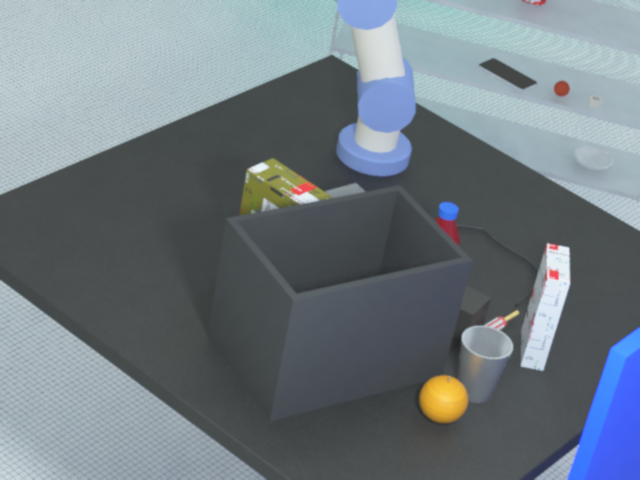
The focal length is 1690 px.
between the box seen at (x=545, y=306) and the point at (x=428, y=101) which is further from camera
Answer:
point at (x=428, y=101)
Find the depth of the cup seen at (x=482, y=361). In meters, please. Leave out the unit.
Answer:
2.47
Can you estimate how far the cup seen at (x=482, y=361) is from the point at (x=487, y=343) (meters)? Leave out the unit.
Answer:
0.07
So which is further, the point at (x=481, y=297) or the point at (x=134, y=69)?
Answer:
point at (x=134, y=69)
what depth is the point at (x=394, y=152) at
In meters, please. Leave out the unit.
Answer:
3.00
